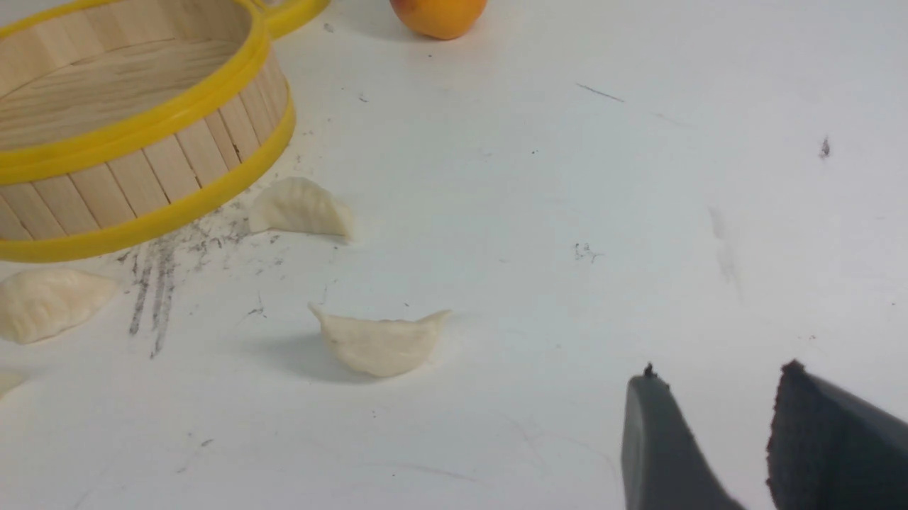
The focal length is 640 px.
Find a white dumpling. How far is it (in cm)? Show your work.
Pixel: (52, 298)
Opposite edges: (58, 268), (58, 333)
Apparent span = 333 − 268 = 65 px
Real span ≈ 3.2 cm
Distance from the camera = focal length × real span / apparent span = 640 × 3.2 / 65 = 31.5 cm
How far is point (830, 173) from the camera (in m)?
0.34
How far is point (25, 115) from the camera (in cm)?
42.1
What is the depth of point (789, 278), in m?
0.29
